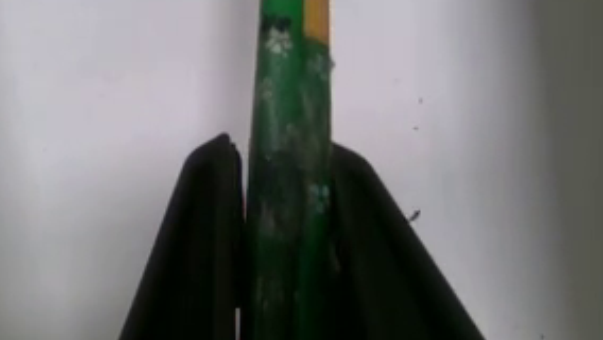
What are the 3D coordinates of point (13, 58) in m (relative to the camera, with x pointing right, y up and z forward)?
(-0.087, 0.034, 0.203)

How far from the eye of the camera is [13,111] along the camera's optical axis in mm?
203

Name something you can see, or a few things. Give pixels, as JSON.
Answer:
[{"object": "chopsticks", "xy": [294, 11]}]

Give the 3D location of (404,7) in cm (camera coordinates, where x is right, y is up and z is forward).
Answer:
(3.4, 5.5, 24.1)

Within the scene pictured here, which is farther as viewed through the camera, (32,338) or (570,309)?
(570,309)

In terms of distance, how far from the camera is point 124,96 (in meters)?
0.211

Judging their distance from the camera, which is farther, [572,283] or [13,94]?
[572,283]

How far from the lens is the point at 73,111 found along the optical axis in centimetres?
20.7

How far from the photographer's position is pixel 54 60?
20.6 centimetres

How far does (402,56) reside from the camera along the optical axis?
0.240 m

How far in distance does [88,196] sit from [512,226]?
0.147m

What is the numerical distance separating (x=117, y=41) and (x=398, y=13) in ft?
0.310

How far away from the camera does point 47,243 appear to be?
20.5 cm

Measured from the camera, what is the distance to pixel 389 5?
0.785 ft

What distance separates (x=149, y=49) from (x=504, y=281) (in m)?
0.146

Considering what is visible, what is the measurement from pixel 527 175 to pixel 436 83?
0.155 feet

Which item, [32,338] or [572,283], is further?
[572,283]

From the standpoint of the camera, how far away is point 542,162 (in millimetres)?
256
